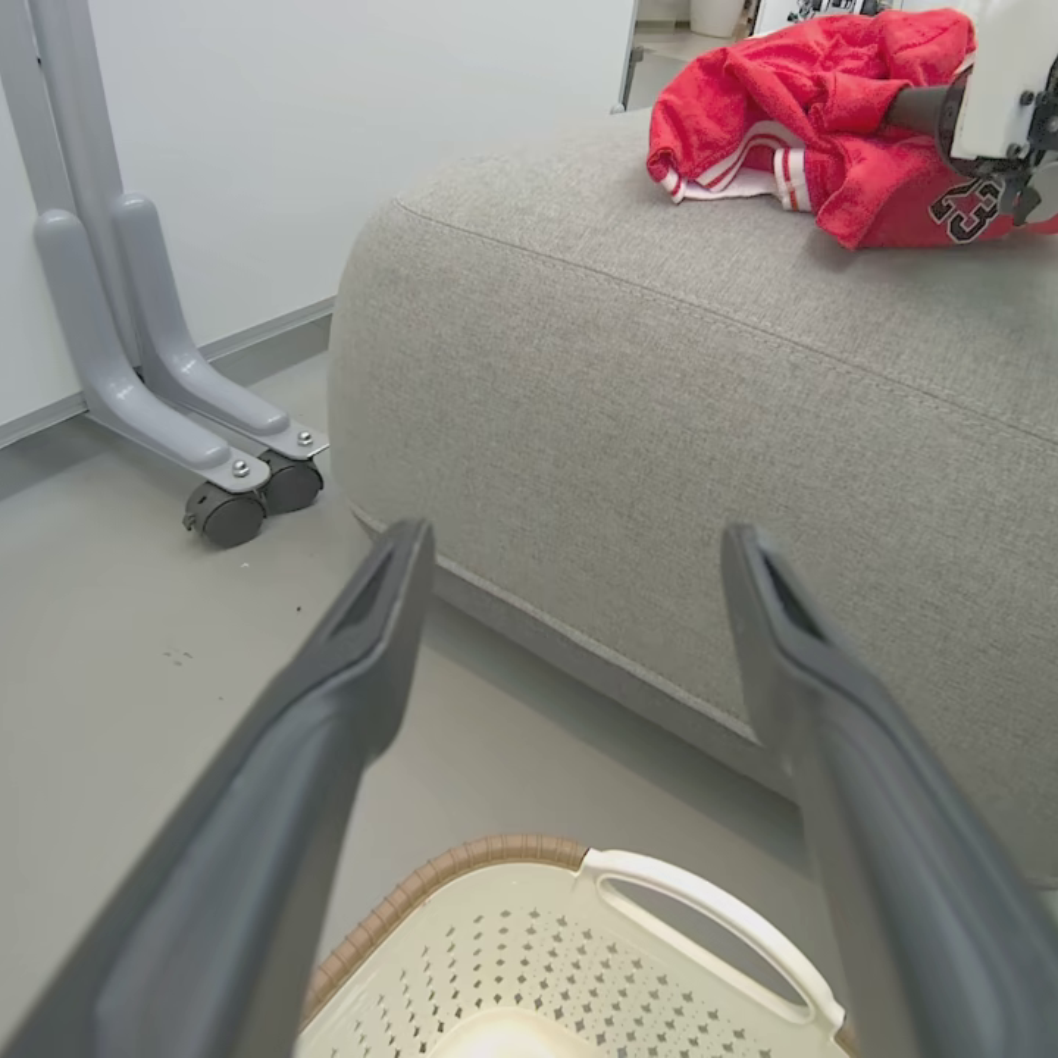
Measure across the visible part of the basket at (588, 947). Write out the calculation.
Physical size ≈ 17.4 cm
Edge pixels: (340, 947), (794, 947)
Size in pixels = 794 - 340 = 454 px
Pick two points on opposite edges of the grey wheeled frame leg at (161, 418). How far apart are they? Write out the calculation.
Physical size ≈ 27.3 cm
Edge pixels: (43, 264), (251, 535)
Size in pixels = √((251 - 43)² + (535 - 264)²) = 342 px
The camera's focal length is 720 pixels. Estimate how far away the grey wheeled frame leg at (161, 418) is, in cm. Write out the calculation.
Distance from the camera = focal length × physical size / size in pixels = 720 × 27.3 / 342 = 57.5 cm
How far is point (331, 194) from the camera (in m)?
0.797
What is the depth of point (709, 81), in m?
0.377
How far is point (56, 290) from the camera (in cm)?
57.6
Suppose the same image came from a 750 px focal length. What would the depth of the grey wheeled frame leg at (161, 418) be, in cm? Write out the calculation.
Distance from the camera = focal length × physical size / size in pixels = 750 × 27.3 / 342 = 59.9 cm
